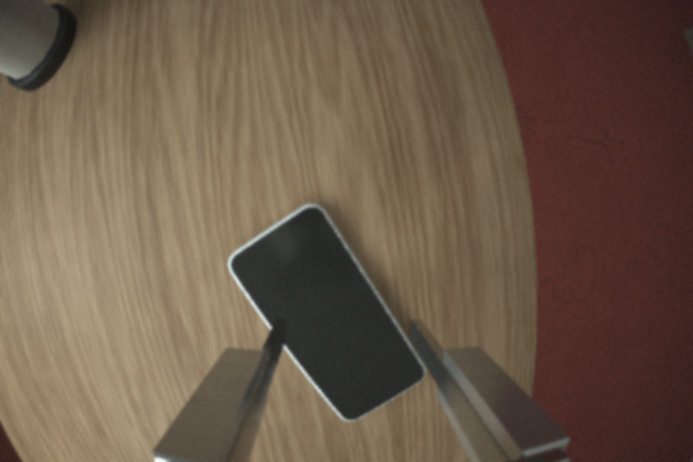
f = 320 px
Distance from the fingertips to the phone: 1.5 in.
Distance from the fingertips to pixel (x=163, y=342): 5.8 in.
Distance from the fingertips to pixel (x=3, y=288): 13.4 in.
